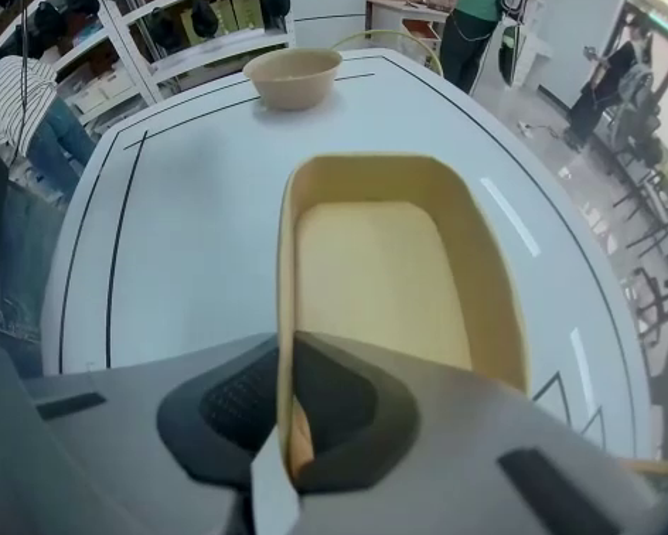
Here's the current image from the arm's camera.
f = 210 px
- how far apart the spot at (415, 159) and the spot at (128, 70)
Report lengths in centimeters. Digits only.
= 163.4
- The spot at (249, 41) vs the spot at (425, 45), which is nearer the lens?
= spot at (425, 45)
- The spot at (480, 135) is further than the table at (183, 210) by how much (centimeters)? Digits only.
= 4.4
